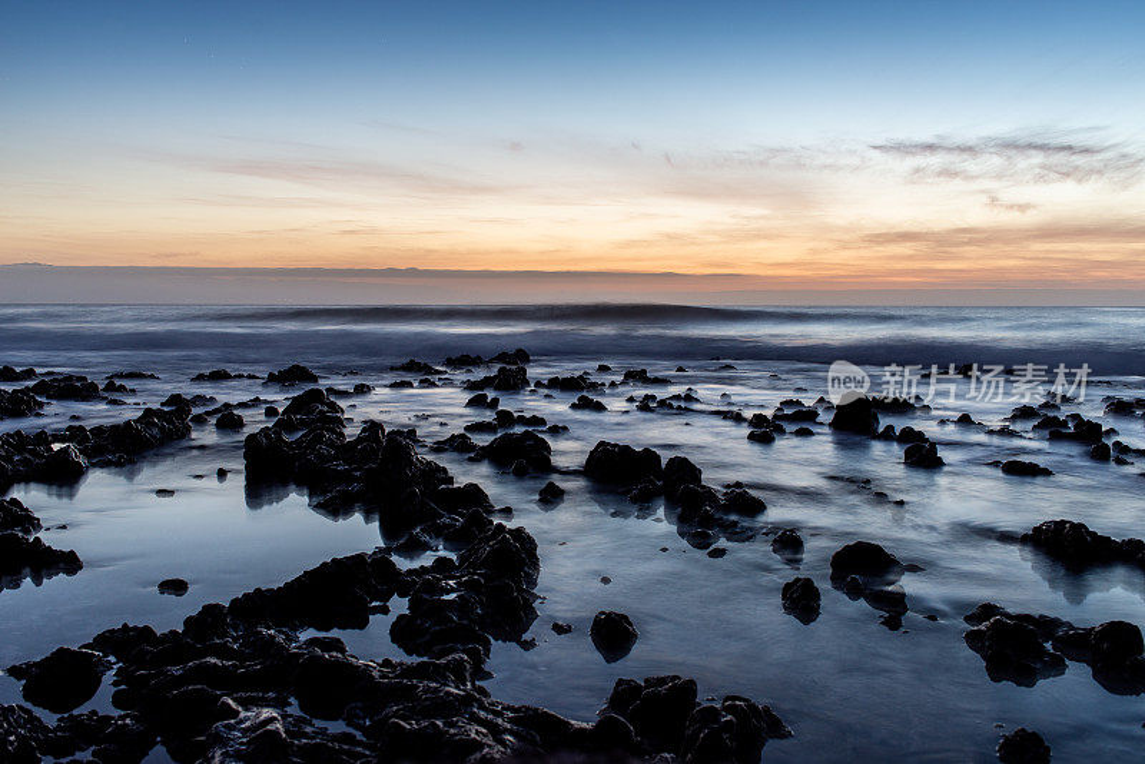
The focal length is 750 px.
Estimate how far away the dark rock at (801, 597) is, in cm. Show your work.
Endpoints: (802, 576), (802, 623)
Real size: about 31.1 cm
Size in pixels = 623 - 576 = 47 px
Distance = focal length * real size / size in pixels = 750 * 31.1 / 47 = 496.3 cm
